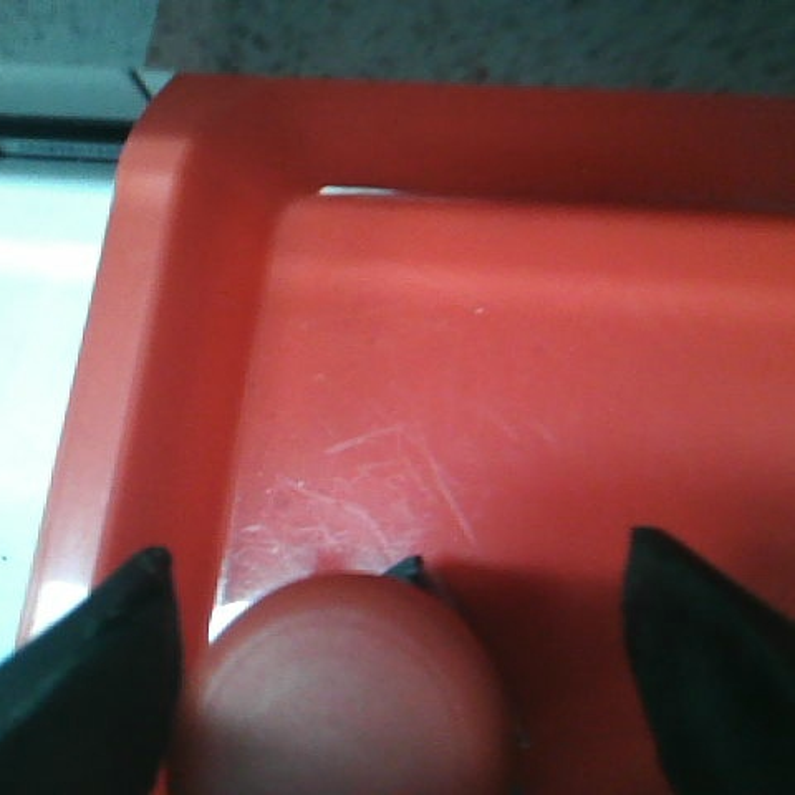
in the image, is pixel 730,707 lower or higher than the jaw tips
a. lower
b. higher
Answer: a
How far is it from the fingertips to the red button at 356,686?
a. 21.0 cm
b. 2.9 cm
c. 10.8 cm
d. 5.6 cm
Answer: b
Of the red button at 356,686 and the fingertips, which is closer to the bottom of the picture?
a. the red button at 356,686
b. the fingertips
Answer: a
